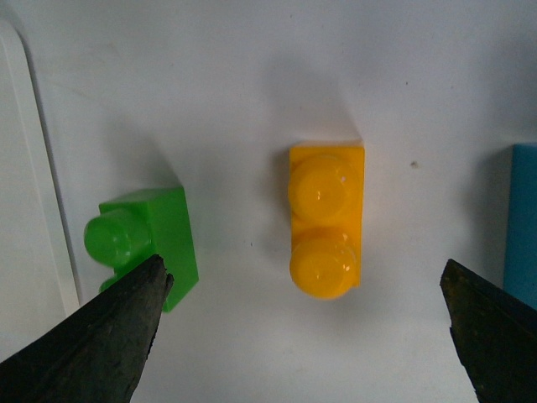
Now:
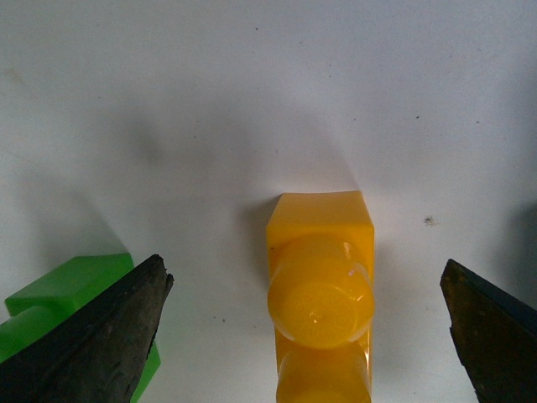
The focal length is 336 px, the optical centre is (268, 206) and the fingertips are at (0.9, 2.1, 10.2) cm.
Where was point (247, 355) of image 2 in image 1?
[269, 275]
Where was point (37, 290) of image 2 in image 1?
[119, 200]
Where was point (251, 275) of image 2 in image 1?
[276, 207]
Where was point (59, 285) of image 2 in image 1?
[135, 199]
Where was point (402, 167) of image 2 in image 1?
[394, 121]
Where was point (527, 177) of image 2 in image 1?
[489, 131]
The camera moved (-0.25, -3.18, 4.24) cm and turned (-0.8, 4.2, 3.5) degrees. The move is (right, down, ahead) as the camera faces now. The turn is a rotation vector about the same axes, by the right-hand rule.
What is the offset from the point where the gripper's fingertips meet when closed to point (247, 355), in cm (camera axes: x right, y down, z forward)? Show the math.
In image 1: (269, 275)
Lens distortion: small
With the camera's turn undone = (269, 275) rotated by (0.8, -4.2, -3.5) degrees = (248, 271)
Parallax in y = 271 - 355 = -84 px
Pixels from centre = 271 - 206 = 65 px
Depth = (focal length * move down - pixels from centre * move ahead) / parallax = (336 * (-3.18) - 65 * 4.24) / (-84) = (-1068.48 - 275.6) / (-84) = -1344.08 / (-84) = 16.0 cm
Right of the camera = (x - centre x) * depth / focal length = (247 - 268) * 16.0 / 336 = -1.0 cm
Down from the camera = (y - centre y) * depth / focal length = (355 - 206) * 16.0 / 336 = 7.1 cm
Offset = (right, down, depth) - fingertips = (-1.0, 7.1, 16.0) - (0.9, 2.1, 10.2) = (-1.9, 5.0, 5.8) cm
Is that point where the fingertips would close? no
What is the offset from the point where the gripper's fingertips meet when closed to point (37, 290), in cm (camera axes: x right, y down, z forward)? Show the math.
In image 1: (119, 200)
Lens distortion: small
With the camera's turn undone = (119, 200) rotated by (0.8, -4.2, -3.5) degrees = (88, 205)
Parallax in y = 205 - 290 = -85 px
Pixels from centre = 205 - 206 = -1 px
Depth = (focal length * move down - pixels from centre * move ahead) / parallax = (336 * (-3.18) - (-1) * 4.24) / (-85) = (-1068.48 - (-4.24)) / (-85) = -1064.24 / (-85) = 12.5 cm
Right of the camera = (x - centre x) * depth / focal length = (37 - 268) * 12.5 / 336 = -8.6 cm
Down from the camera = (y - centre y) * depth / focal length = (290 - 206) * 12.5 / 336 = 3.1 cm
Offset = (right, down, depth) - fingertips = (-8.6, 3.1, 12.5) - (0.9, 2.1, 10.2) = (-9.5, 1.0, 2.3) cm
Is that point where the fingertips would close? no
